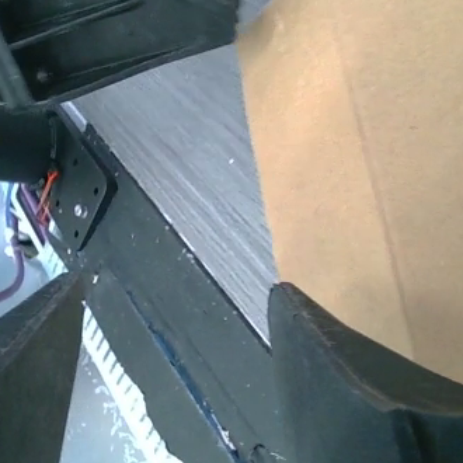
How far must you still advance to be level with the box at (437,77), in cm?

Around 11.1 centimetres forward.

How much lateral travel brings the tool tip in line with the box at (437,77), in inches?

For the box at (437,77): 4.2 inches right.

